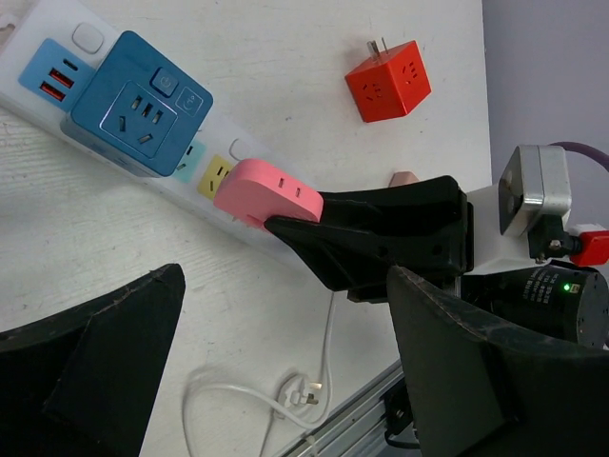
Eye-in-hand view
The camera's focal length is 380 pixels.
### Would the white power strip survive a crop that discards everything to the left of the gripper?
no

### To help a person at the camera spot the pink plug, should I tell them it's right or left of the white power strip?
right

